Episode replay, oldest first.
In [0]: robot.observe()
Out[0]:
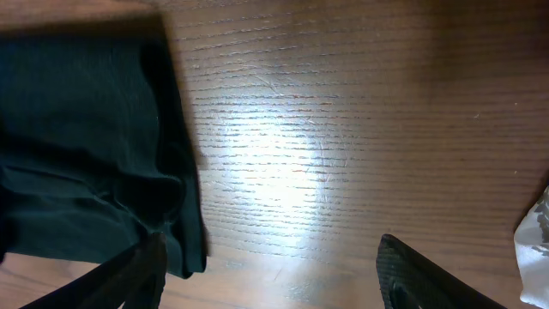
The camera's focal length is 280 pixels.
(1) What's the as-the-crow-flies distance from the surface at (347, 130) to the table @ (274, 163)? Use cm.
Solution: 5 centimetres.
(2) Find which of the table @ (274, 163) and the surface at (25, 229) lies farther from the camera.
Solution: The surface at (25, 229).
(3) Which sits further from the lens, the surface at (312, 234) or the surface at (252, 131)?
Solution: The surface at (312, 234).
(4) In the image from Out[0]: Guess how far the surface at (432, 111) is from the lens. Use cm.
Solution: 13 centimetres.
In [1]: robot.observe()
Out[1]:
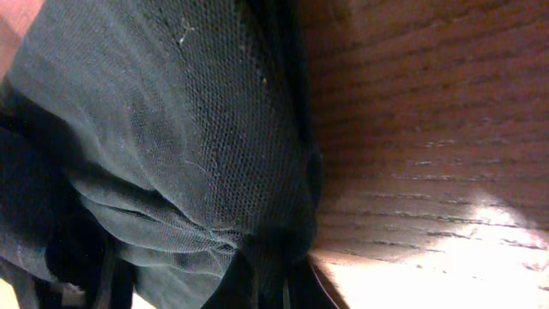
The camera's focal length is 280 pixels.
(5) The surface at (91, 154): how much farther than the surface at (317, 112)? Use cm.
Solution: 8 centimetres.
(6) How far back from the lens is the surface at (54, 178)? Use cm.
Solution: 16 centimetres.
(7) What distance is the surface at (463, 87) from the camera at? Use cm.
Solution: 5 centimetres.
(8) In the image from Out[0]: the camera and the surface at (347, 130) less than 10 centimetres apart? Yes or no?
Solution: No.
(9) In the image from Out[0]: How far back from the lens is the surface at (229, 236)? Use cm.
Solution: 21 centimetres.
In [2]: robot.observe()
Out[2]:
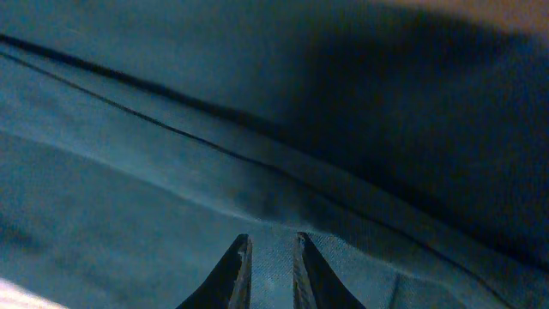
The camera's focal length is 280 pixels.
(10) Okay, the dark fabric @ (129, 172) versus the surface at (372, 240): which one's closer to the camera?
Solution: The surface at (372, 240).
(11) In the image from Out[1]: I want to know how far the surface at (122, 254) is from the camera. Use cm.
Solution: 18 centimetres.
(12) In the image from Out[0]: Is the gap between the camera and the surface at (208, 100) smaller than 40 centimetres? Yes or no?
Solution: Yes.
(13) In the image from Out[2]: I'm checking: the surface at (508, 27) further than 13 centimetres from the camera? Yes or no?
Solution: No.
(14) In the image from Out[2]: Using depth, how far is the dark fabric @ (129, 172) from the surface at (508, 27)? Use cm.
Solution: 17 centimetres.
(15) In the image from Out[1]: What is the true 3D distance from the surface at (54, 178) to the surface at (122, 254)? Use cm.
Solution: 6 centimetres.
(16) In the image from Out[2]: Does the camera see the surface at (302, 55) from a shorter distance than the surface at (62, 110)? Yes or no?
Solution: Yes.
